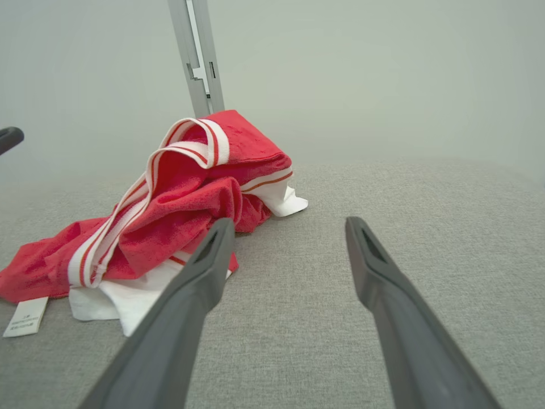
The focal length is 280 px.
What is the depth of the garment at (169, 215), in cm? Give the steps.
Actual size ≈ 23.7 cm
Edge pixels: (56, 296), (272, 142)
Apparent size = √((272 − 56)² + (296 − 142)²) = 265 px
Distance = focal length × actual size / apparent size = 280 × 23.7 / 265 = 25.0 cm
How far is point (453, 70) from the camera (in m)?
0.653
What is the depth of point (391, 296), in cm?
7.5
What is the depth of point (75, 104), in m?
0.717
